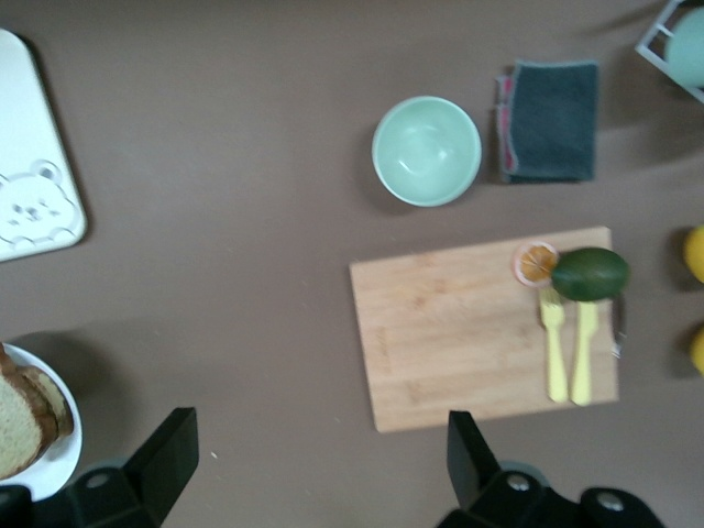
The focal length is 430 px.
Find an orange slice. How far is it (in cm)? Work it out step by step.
Location: (536, 257)
Edges: (525, 285), (542, 242)
Apparent size = sqrt((542 - 525)^2 + (285 - 242)^2) = 46 px
True size ≈ 5.8 cm
Distance = focal length * true size / apparent size = 430 * 5.8 / 46 = 54.2 cm
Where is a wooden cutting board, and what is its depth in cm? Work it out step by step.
Location: (453, 334)
Edges: (479, 245), (505, 416)
Apparent size = sqrt((505 - 479)^2 + (416 - 245)^2) = 173 px
True size ≈ 23.9 cm
Distance = focal length * true size / apparent size = 430 * 23.9 / 173 = 59.4 cm
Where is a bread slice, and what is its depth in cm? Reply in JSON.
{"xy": [28, 420], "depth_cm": 51.5}
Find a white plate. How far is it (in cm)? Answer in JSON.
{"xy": [45, 477], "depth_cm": 55.7}
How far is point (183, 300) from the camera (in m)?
0.575
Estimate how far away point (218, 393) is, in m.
0.596
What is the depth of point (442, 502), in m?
0.615
